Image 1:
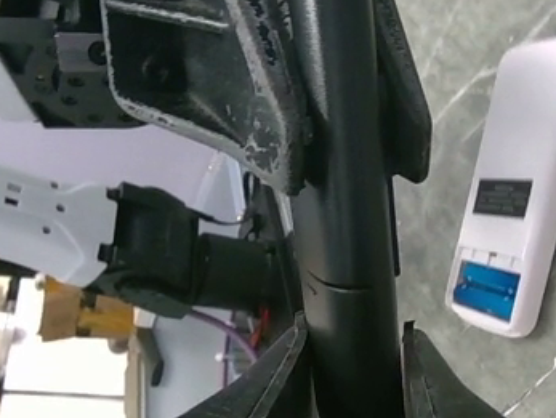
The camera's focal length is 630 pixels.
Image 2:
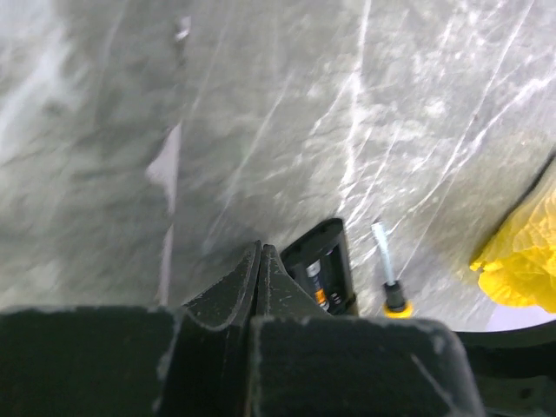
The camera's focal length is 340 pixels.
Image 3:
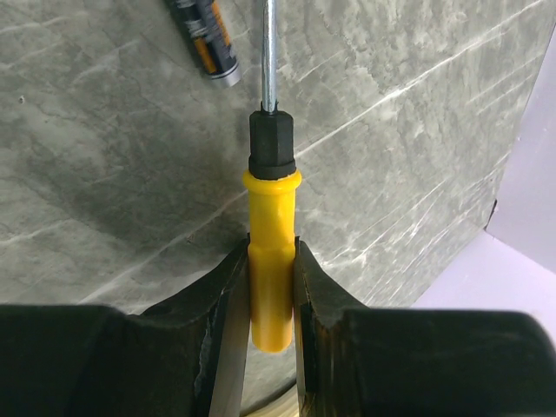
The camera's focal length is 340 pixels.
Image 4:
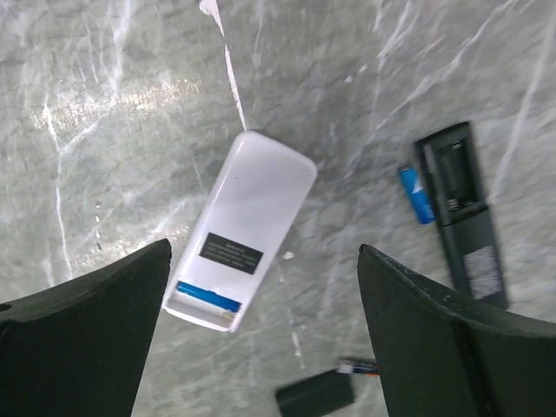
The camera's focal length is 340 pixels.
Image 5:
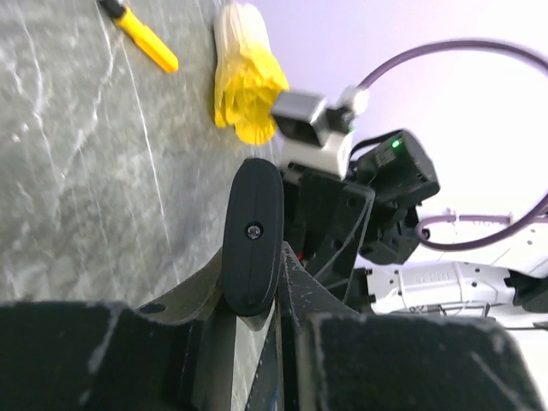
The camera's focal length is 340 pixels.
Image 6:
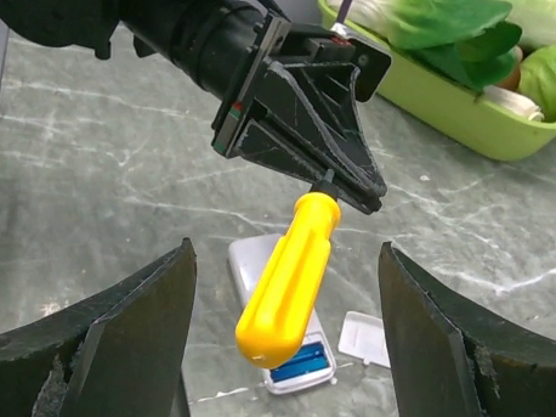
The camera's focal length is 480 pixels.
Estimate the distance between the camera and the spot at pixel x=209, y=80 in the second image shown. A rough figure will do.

11 cm

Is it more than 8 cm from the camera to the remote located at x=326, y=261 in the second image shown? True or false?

true

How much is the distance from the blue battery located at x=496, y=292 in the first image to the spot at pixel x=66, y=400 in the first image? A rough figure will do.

265 cm

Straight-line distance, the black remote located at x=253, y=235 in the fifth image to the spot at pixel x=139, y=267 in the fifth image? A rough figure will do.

22 cm

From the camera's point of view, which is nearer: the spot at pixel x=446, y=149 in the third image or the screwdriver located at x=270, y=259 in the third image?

the screwdriver located at x=270, y=259 in the third image

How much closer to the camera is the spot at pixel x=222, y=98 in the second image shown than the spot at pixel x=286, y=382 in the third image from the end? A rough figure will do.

16 cm

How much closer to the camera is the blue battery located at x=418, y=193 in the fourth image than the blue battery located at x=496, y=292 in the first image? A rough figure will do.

5 cm

